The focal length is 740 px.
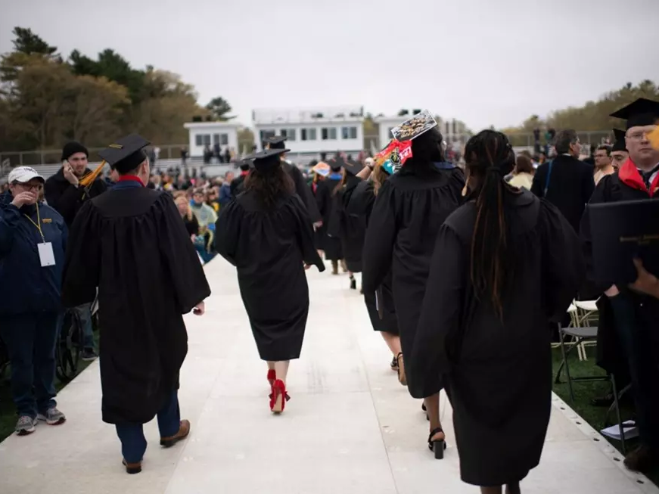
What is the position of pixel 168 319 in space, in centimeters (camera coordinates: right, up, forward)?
(-107, -48, 492)

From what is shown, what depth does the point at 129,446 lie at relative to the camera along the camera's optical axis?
488 centimetres

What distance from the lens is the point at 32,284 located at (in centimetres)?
566

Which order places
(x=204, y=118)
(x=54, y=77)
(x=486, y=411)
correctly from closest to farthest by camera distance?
(x=486, y=411) < (x=54, y=77) < (x=204, y=118)

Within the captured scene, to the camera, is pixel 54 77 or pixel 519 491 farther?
pixel 54 77

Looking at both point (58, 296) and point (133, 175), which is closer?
point (133, 175)

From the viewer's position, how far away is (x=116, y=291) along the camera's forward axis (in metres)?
4.79

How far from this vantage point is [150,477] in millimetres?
4837

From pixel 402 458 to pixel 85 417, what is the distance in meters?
2.78

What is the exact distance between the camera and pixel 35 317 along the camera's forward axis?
18.9 feet

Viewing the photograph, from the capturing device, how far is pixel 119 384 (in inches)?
189

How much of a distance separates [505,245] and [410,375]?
28.8 inches

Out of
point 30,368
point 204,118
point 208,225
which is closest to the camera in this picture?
point 30,368

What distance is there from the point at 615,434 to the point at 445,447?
1179 mm

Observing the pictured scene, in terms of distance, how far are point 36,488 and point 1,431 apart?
1494 mm

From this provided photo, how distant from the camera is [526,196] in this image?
330 cm

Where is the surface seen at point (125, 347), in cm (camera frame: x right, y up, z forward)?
(-132, -65, 480)

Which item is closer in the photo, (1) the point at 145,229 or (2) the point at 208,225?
(1) the point at 145,229

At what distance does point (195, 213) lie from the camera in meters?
15.8

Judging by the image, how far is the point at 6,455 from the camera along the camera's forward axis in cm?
531

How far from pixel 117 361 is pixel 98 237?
2.66 ft

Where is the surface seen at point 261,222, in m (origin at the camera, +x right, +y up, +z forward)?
(-0.57, 0.21, 6.20)

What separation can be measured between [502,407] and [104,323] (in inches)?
108
